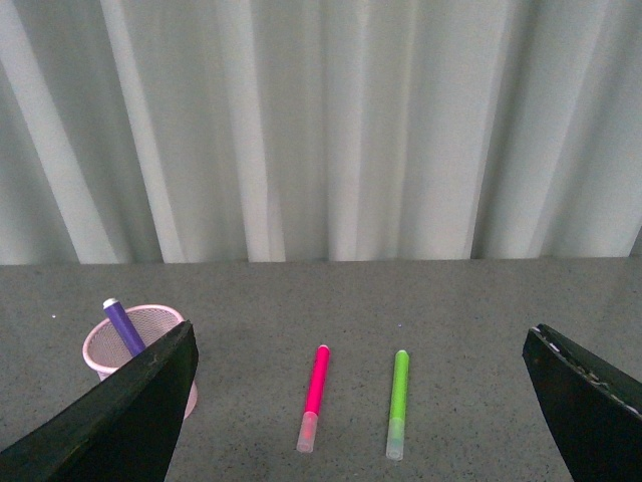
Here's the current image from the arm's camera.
Depth aside, aligning with the pink pen seen at (x=317, y=381) needs a move of 13 millimeters to the left and 276 millimeters down.
The axial distance from the jaws to the pink pen seen at (x=317, y=381) is 227 millimeters.
